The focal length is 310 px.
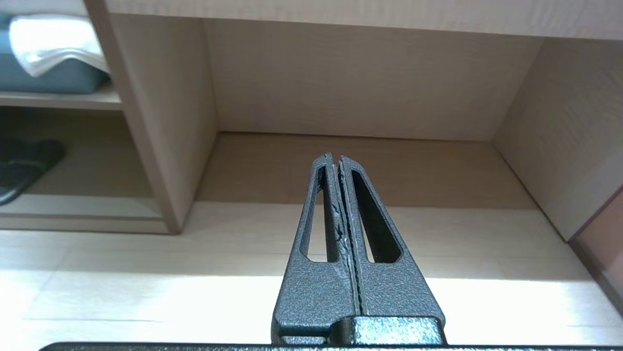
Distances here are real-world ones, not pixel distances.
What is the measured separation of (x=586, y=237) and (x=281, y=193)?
3.032 ft

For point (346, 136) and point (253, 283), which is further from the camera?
point (346, 136)

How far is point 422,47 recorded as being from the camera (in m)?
1.08

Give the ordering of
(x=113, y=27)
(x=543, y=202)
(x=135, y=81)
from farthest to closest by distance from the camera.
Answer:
1. (x=543, y=202)
2. (x=135, y=81)
3. (x=113, y=27)

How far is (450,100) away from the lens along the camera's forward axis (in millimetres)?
1212

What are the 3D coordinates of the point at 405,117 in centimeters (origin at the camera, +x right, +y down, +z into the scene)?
(37.1, -23.3, 125.7)

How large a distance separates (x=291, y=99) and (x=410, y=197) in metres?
0.57

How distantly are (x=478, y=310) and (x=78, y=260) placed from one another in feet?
3.48

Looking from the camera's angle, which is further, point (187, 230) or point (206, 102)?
point (206, 102)

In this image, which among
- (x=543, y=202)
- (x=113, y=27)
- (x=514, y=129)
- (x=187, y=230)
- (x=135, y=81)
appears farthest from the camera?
(x=514, y=129)

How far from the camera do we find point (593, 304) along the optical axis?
822 mm

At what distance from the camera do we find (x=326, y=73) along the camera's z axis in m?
1.14

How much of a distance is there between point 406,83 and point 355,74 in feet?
0.65

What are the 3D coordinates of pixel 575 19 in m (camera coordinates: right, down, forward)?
(0.451, -0.267, 0.537)

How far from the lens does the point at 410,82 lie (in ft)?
3.82

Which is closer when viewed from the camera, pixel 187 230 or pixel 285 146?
pixel 187 230

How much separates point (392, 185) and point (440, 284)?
38.1 centimetres

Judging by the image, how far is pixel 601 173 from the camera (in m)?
0.85

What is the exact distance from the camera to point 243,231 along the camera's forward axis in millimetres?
940

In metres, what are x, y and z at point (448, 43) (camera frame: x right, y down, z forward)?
(0.465, -0.453, 1.074)

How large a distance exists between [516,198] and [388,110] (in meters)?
0.55

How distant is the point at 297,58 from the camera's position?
3.622 ft

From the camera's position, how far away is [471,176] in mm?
1178
